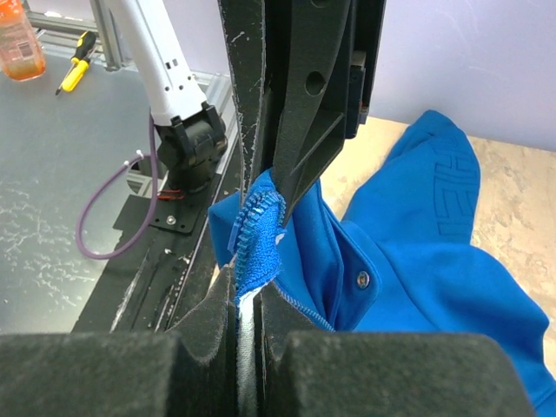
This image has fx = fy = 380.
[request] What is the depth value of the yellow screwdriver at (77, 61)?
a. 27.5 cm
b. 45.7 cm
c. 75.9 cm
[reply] c. 75.9 cm
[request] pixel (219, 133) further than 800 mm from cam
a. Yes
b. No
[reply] b. No
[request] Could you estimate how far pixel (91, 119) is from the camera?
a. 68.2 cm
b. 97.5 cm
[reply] a. 68.2 cm
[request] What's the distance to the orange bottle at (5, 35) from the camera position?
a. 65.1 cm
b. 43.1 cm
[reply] a. 65.1 cm
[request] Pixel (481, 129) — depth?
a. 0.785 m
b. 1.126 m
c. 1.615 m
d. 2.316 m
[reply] a. 0.785 m
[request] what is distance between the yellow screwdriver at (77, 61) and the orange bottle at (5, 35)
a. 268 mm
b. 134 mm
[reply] b. 134 mm
